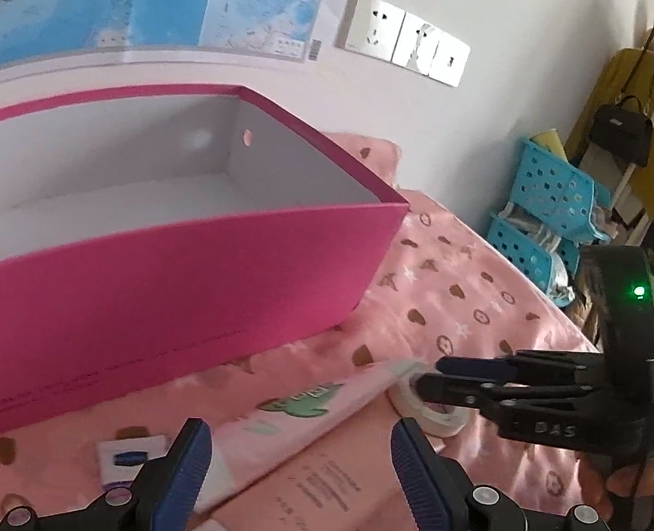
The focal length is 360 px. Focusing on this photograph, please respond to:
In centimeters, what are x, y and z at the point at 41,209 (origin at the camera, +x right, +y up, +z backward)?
(-26.2, 6.6, -26.2)

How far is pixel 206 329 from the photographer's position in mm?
177

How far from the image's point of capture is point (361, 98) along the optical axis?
47.4cm

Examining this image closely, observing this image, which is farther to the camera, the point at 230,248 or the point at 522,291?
the point at 522,291

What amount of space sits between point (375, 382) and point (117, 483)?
13.9cm

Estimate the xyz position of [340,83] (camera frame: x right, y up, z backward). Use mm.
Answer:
(21, 243, -441)

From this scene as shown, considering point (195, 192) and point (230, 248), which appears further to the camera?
point (195, 192)

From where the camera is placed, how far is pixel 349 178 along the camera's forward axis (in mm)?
246

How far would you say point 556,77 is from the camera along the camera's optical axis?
699 mm

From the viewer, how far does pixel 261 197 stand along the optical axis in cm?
34.4

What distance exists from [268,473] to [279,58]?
0.409 m

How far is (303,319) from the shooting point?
0.742 feet

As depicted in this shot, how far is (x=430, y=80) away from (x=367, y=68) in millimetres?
132

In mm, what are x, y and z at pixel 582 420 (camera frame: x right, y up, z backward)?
(125, -67, -132)

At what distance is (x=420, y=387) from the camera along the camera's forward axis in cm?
20.7

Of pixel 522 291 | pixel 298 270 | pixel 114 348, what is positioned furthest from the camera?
pixel 522 291

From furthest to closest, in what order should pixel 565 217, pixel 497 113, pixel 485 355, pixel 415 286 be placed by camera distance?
pixel 565 217 → pixel 497 113 → pixel 415 286 → pixel 485 355

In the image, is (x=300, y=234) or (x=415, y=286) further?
(x=415, y=286)

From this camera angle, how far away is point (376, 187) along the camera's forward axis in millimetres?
229

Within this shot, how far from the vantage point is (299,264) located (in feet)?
0.610

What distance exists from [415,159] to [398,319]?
1.359 feet

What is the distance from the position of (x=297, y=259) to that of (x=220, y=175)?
24.5 centimetres

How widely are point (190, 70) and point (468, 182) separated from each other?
613 millimetres
